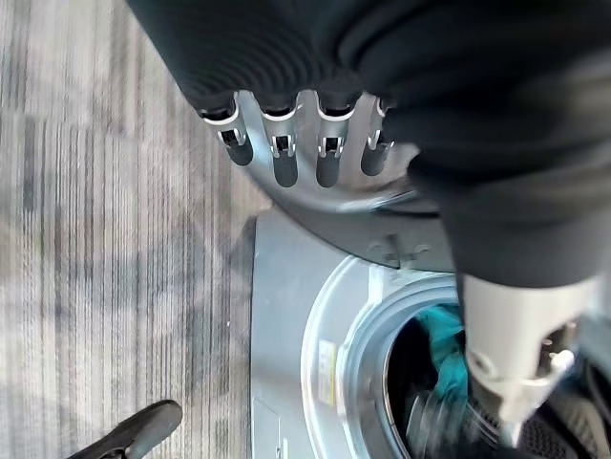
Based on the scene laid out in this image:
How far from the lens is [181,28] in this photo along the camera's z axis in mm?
62

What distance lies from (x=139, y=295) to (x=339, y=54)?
498 mm

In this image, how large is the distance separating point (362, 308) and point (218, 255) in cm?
28.8

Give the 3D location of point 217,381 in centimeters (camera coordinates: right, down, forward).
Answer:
(-17.2, 24.4, 54.2)

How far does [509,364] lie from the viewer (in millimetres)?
79

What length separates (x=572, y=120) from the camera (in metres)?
0.05

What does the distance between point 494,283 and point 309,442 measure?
0.45 m

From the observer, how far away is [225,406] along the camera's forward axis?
0.55 m

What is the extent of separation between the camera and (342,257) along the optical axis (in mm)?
397

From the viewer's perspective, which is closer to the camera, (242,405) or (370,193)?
(370,193)

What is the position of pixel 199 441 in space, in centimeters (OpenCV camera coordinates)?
(-19.5, 33.7, 51.6)

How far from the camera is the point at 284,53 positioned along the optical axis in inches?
2.63

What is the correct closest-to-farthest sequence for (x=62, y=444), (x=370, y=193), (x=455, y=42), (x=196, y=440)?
(x=455, y=42), (x=370, y=193), (x=62, y=444), (x=196, y=440)

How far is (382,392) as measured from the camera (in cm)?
40.4

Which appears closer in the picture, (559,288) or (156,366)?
(559,288)

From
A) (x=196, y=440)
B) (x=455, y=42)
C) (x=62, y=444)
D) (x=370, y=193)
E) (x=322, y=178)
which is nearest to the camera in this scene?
(x=455, y=42)

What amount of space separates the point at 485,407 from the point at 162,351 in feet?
1.64

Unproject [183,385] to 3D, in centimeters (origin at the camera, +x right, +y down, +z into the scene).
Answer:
(-21.5, 23.3, 50.0)

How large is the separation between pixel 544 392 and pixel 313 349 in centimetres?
36.4

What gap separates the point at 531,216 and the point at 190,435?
60.6 centimetres

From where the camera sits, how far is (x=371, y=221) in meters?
0.29

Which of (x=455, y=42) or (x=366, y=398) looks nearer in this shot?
(x=455, y=42)

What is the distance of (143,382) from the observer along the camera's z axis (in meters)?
0.46
